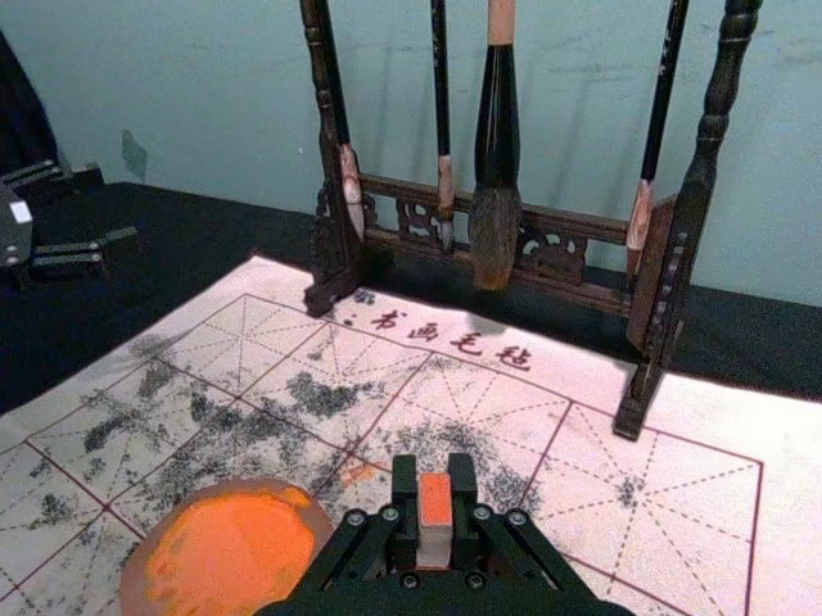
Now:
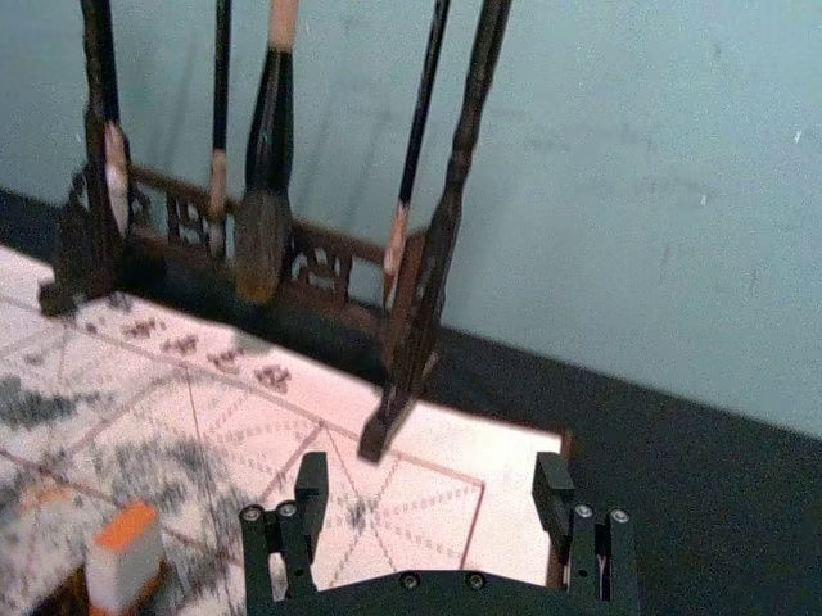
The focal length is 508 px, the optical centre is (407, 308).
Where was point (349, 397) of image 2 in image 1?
[593, 372]
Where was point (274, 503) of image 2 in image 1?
[544, 483]
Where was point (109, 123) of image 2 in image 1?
[343, 147]
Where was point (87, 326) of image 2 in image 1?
[345, 322]
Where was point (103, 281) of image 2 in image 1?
[348, 281]
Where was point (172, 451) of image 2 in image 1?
[443, 432]
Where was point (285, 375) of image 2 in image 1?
[525, 354]
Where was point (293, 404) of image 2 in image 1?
[539, 384]
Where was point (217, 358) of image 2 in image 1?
[459, 342]
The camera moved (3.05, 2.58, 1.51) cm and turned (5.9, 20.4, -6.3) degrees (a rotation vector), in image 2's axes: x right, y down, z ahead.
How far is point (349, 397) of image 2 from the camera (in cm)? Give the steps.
Same point in image 1: (593, 372)
Lens distortion: small
With the camera's turn undone = (593, 372) rotated by (-5.9, -20.4, 6.3) degrees = (396, 431)
Parallax in x = 396 − 349 = 47 px
Pixels from centre = 396 − 407 = -11 px
Depth = (focal length × move right − pixels from centre × move ahead) / parallax = (508 × 3.05 − (-11) × 1.51) / 47 = (1549.4 − (-16.61)) / 47 = 1566.01 / 47 = 33.3 cm
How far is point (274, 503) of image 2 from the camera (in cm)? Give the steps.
Same point in image 1: (544, 483)
Lens distortion: small
With the camera's turn undone = (544, 483) rotated by (-5.9, -20.4, 6.3) degrees = (339, 543)
Parallax in x = 339 − 274 = 65 px
Pixels from centre = 339 − 407 = -68 px
Depth = (focal length × move right − pixels from centre × move ahead) / parallax = (508 × 3.05 − (-68) × 1.51) / 65 = (1549.4 − (-102.68)) / 65 = 1652.08 / 65 = 25.4 cm
